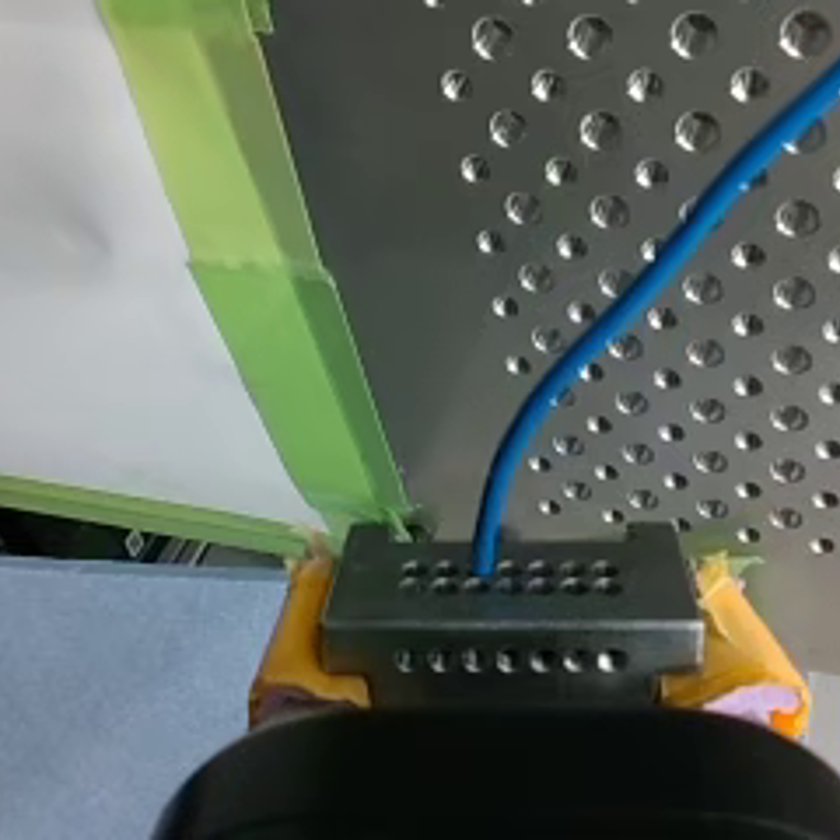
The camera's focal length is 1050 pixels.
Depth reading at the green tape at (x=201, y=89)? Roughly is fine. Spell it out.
ten inches
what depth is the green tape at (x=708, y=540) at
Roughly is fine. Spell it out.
thirteen inches
